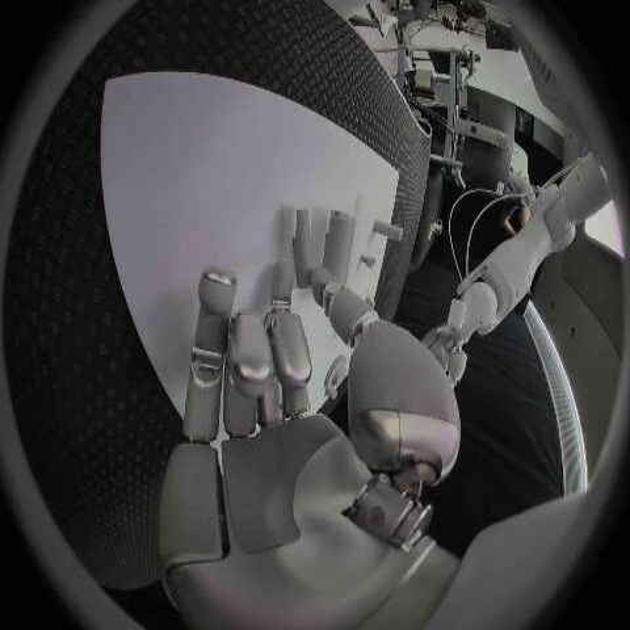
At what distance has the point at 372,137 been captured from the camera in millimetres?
178

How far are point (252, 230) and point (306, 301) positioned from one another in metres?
0.091

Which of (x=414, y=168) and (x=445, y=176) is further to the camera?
(x=445, y=176)

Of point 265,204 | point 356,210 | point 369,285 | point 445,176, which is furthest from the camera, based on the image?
point 445,176

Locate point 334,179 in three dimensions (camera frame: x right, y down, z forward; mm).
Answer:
(21, -105, 154)

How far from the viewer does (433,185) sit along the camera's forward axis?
911mm

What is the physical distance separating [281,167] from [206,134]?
56 mm

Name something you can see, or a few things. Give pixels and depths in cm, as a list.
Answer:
- board (198, 171): 7.3 cm

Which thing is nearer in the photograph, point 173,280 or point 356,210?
point 173,280

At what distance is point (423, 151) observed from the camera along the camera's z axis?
1.189 feet

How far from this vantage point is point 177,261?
0.081 metres

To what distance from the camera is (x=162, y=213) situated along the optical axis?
0.216 feet

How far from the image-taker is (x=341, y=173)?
0.159 m

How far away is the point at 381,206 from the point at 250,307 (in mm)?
240

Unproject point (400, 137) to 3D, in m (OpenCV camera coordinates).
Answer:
(0.163, -0.257, 0.238)

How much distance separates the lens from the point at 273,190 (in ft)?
0.372

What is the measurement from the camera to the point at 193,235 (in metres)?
0.084

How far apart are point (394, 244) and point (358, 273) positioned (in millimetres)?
191
